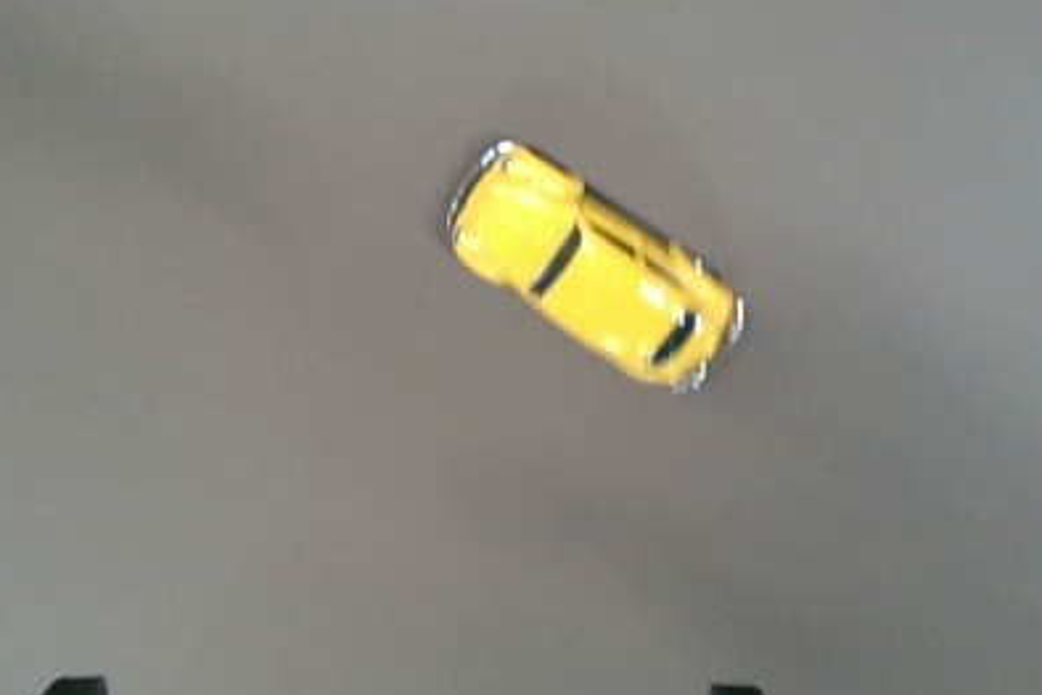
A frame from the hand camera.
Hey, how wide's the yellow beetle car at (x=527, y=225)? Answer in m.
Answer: 0.048 meters
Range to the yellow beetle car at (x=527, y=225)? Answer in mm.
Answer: 352 millimeters
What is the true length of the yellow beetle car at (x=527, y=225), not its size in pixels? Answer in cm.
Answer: 10.9 centimeters
